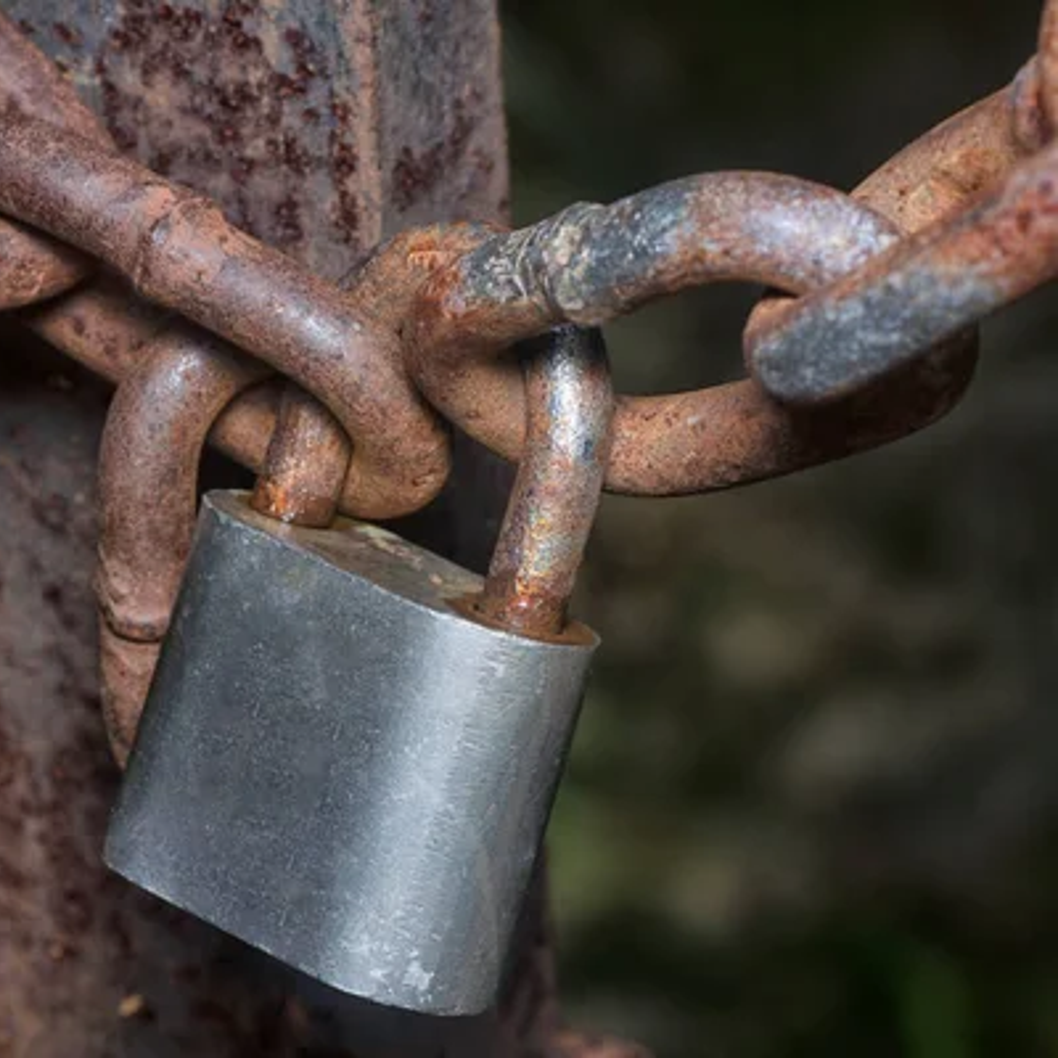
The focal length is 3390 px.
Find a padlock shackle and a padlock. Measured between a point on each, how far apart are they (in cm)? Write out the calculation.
Padlock shackle: pixel (554, 485), depth ≈ 32.9 cm
Padlock: pixel (371, 723), depth ≈ 33.7 cm
Offset across the image ≈ 2.9 cm
Depth offset = 33.7 − 32.9 = 0.8 cm
Total distance = √(offset across the image² + depth offset²) = √(2.9² + 0.8²) = 3.0 cm
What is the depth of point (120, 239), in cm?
33.8
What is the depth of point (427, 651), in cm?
33.3
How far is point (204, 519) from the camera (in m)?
0.345
